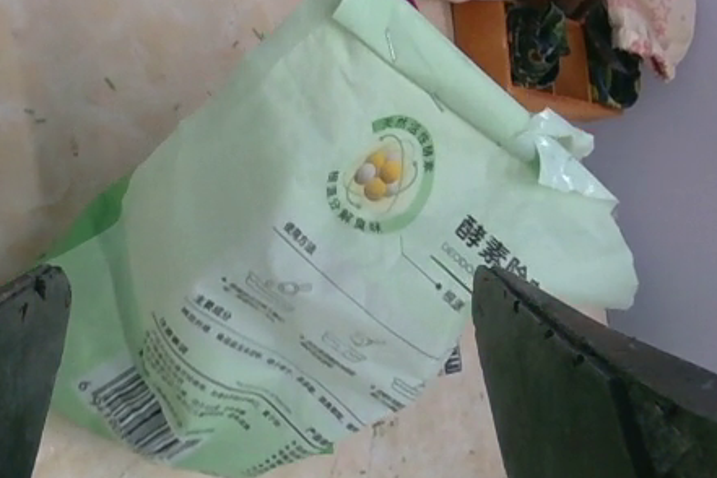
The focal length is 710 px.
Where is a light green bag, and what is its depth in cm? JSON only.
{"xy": [269, 262], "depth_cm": 26.6}
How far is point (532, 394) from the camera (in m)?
0.115
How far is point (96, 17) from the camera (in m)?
0.403
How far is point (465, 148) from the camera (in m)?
0.281
